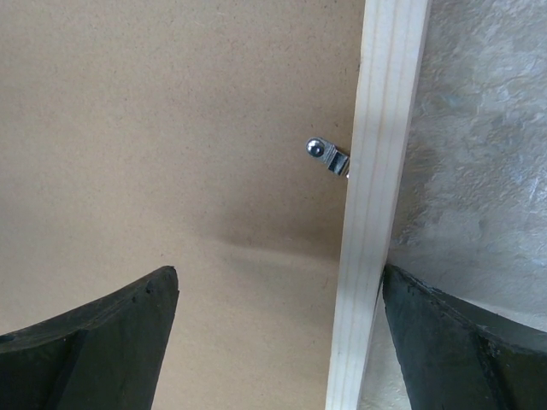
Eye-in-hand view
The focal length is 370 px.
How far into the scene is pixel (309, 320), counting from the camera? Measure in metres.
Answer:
Close to 0.17 metres.
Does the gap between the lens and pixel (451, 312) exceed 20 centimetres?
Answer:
no
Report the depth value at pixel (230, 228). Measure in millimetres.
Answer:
That's 165 millimetres.
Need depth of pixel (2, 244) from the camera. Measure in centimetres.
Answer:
The depth is 25 centimetres.
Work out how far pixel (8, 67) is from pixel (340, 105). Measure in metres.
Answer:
approx 0.16 metres
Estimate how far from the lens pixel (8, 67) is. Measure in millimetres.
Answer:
Maybe 173 millimetres.
